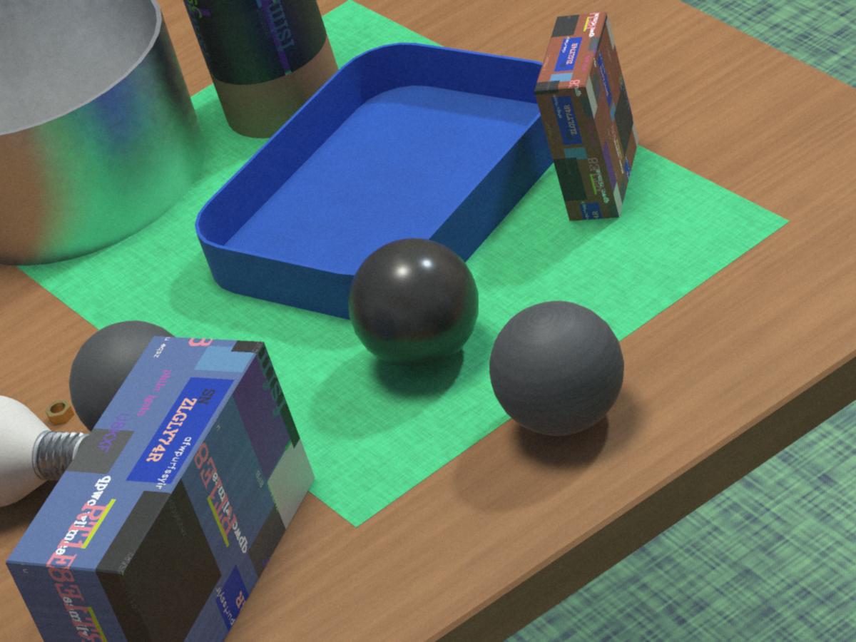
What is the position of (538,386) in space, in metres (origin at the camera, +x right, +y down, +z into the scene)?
(0.054, 0.032, 1.233)

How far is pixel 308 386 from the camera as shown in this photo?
1.359 m

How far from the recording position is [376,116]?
1543 millimetres

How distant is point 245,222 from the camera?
148.9 cm

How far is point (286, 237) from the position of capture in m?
1.467

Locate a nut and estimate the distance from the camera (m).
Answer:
(59, 412), 1.385 m

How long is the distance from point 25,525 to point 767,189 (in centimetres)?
43.8

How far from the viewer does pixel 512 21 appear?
1.595m

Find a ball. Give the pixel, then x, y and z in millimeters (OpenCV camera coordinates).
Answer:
[556,368], at (62, 23, 1231)

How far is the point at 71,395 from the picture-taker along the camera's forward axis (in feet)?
4.368

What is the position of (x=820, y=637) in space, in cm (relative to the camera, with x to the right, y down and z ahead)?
(32.8, 26.4, 213.4)

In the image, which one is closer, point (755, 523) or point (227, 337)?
point (227, 337)

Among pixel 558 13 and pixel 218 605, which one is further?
pixel 558 13

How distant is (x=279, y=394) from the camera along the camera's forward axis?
1260mm

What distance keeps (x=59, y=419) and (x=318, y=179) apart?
0.744ft

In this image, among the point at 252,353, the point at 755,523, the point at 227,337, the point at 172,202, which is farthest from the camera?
the point at 755,523

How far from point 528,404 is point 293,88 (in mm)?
375

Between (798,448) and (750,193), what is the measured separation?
960 millimetres

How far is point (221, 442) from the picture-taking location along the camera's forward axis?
121.0 cm
